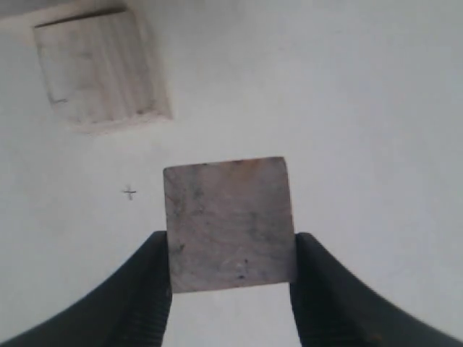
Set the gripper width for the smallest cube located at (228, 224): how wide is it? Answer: Around 35 millimetres, I'd say.
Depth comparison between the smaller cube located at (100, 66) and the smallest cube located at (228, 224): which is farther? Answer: The smaller cube.
